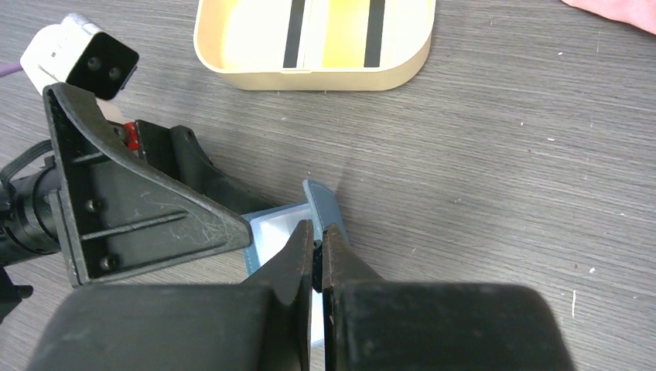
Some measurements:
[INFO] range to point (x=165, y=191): 0.170 m.
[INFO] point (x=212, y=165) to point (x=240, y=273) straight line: 0.094 m.
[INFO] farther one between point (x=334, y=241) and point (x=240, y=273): Point (x=240, y=273).
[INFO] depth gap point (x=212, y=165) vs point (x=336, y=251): 0.170 m.
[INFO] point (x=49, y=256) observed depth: 0.340 m.
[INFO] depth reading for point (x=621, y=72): 0.227 m.
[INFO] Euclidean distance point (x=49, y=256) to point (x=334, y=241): 0.367 m.
